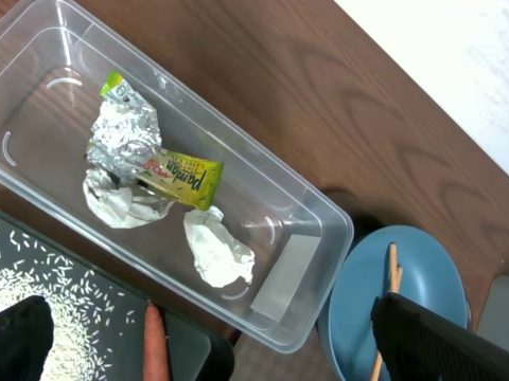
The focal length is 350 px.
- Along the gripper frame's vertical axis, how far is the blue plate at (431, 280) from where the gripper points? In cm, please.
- 21.6 centimetres down.
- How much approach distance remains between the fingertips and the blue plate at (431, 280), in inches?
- 10.4 inches.
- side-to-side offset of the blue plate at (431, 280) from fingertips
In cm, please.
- 27.5 centimetres right.
